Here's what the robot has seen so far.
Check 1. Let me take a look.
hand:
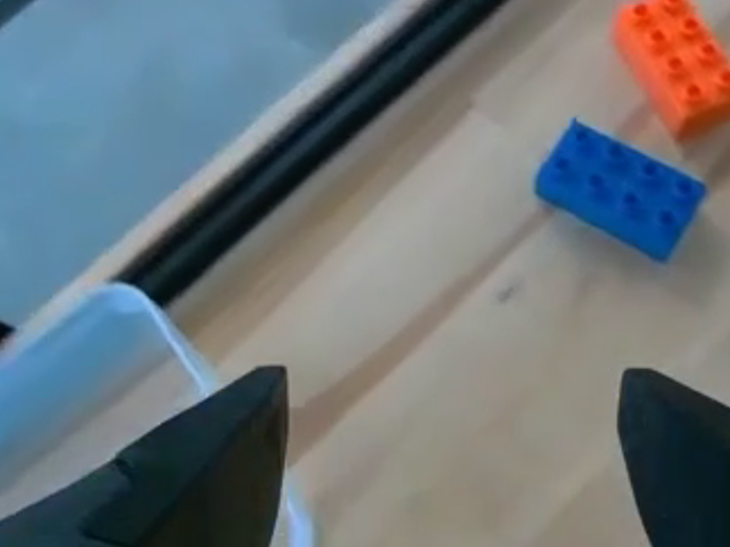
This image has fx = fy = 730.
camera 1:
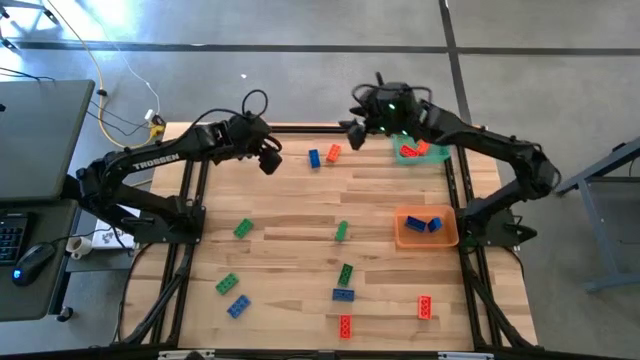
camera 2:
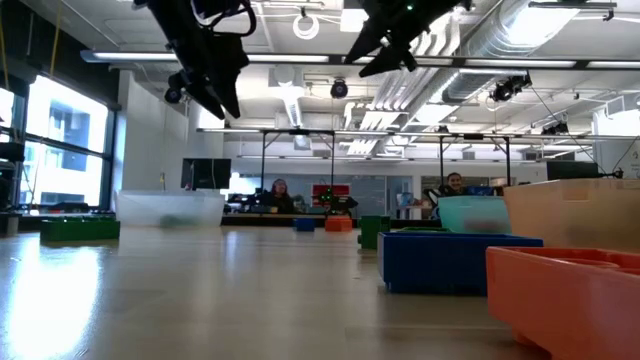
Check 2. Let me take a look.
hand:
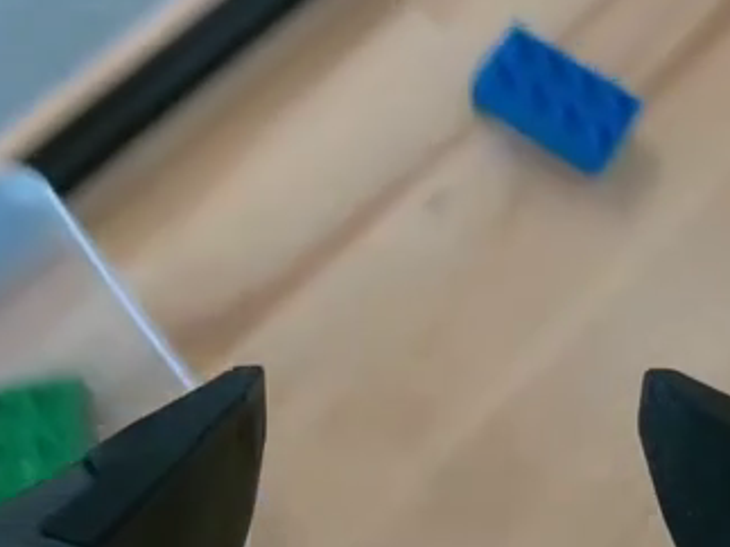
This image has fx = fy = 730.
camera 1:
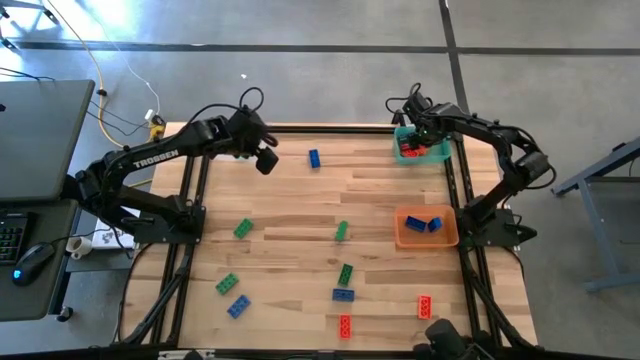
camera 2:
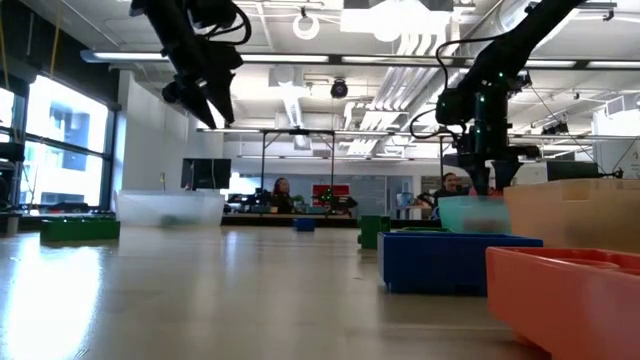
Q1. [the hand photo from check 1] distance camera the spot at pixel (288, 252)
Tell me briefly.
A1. 13.4 inches from the camera.

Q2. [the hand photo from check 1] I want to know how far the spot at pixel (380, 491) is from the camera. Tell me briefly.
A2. 11.6 inches, roughly.

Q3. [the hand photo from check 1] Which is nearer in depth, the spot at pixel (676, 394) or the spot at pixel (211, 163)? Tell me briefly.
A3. Looks like the spot at pixel (676, 394).

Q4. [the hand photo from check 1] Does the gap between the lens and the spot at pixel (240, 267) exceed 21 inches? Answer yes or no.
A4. no

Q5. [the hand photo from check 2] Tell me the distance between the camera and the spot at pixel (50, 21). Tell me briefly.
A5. Its depth is about 51.5 inches.

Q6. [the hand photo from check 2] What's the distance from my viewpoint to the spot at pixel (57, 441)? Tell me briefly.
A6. 10.5 inches or so.

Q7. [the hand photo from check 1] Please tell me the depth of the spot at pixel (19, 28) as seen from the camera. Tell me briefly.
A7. 63.2 inches or so.

